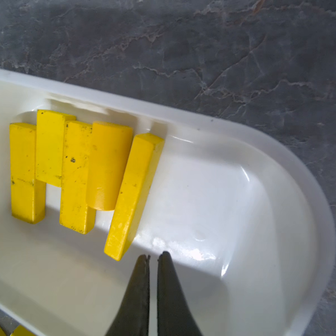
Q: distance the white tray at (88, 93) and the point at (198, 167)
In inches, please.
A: I get 3.6 in.
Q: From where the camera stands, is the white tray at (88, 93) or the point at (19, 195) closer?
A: The white tray at (88, 93) is nearer the lens.
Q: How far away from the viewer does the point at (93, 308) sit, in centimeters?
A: The camera is 15.3 cm from the point at (93, 308).
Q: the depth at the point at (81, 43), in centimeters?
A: Depth: 14.9 cm.
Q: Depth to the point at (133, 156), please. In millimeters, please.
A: Around 125 mm.
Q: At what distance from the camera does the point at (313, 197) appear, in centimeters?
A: It's about 7.5 cm away.
